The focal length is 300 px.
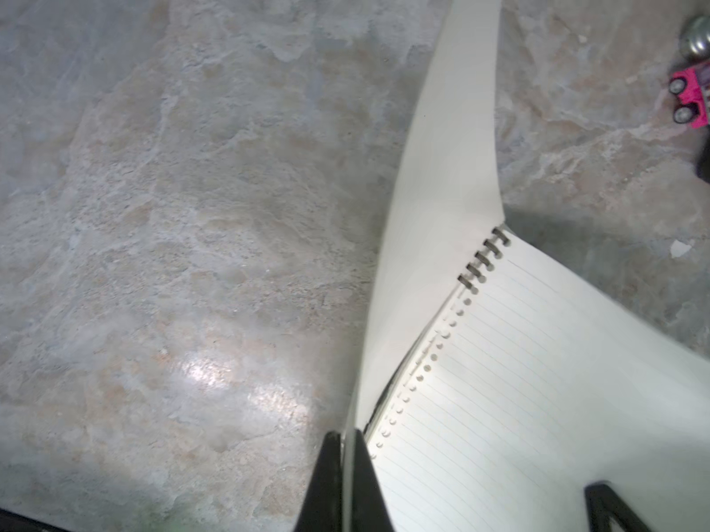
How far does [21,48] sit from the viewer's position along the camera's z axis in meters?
0.192

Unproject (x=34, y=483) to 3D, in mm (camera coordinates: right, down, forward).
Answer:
(-234, 149, 204)

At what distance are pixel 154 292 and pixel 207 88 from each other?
0.143 metres

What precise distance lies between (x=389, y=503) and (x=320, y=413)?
0.079 meters

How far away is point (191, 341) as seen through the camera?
0.216m

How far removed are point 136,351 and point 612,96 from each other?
42.2 cm

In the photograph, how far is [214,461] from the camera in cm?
22.3

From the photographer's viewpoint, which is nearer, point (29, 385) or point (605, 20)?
point (29, 385)

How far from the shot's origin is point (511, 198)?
0.251 metres

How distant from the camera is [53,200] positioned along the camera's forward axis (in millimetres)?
199

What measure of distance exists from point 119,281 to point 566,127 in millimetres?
366

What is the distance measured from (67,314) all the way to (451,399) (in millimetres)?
286

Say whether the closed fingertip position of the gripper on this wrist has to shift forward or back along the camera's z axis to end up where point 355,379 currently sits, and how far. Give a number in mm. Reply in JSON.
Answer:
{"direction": "forward", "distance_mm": 142}

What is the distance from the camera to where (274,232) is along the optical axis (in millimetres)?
222

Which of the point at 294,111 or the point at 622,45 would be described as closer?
the point at 294,111

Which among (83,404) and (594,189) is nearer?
(83,404)

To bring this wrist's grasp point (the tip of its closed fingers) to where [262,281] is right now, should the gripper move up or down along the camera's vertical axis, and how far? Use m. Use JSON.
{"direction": "up", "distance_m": 0.041}

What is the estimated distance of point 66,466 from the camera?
207mm

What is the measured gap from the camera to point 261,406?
226 millimetres

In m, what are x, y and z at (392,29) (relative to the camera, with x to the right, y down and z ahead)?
(0.027, -0.167, 0.230)

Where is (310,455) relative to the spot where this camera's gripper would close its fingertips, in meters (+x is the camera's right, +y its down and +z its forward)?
(-0.032, 0.089, 0.140)

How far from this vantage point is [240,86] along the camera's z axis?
21.5 centimetres

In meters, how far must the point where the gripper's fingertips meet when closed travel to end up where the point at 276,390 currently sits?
0.150

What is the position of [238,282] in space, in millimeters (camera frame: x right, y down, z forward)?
(-87, 12, 220)

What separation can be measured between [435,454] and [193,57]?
12.67 inches
